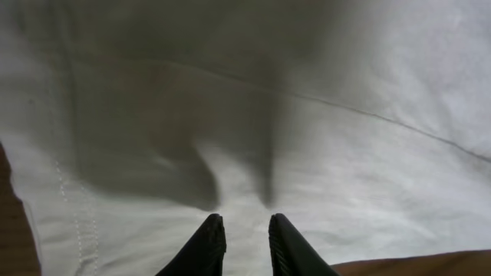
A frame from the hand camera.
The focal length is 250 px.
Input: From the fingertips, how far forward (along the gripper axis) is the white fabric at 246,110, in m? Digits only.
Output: 0.012
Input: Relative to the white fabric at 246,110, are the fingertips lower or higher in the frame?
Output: lower
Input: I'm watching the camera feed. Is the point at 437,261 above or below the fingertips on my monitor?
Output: below
